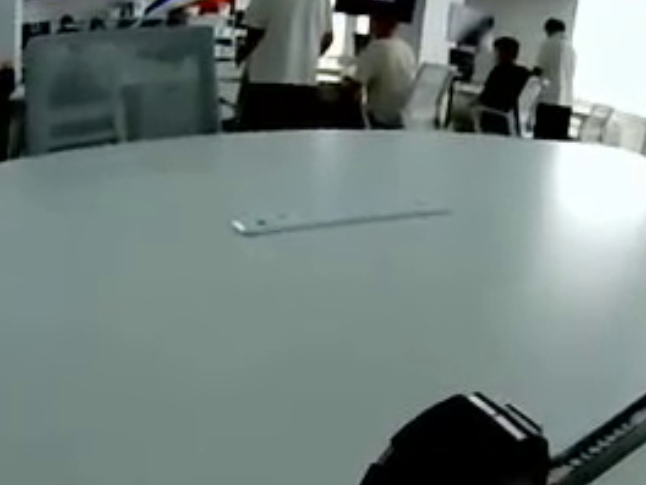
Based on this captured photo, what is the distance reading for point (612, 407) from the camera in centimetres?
29.5

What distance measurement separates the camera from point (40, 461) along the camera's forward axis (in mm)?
236

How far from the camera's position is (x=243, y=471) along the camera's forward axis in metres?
0.246

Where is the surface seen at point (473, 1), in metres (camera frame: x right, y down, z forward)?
(2.174, -3.795, 7.156)

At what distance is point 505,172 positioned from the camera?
0.887m

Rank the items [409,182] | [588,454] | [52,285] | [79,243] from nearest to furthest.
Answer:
[588,454] < [52,285] < [79,243] < [409,182]

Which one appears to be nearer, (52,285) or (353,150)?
(52,285)

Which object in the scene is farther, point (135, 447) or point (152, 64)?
point (152, 64)

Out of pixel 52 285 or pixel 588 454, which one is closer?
pixel 588 454

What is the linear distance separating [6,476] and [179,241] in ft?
1.034

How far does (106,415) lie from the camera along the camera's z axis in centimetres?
27.5

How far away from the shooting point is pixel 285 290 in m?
0.426

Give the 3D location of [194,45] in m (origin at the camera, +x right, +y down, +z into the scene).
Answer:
(-0.346, -0.522, 1.271)

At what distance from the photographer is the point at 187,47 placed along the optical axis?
4.143 ft

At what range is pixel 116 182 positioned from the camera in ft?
2.278

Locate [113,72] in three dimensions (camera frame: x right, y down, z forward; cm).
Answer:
(-51.9, -42.5, 115.6)

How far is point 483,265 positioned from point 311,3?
2586 mm

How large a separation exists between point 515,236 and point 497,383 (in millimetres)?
301

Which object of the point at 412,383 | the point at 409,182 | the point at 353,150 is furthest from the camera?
the point at 353,150

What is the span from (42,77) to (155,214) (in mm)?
789

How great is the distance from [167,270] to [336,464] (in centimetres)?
26.2

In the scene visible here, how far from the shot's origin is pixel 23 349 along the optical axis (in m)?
0.328

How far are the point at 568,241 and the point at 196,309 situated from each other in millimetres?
443
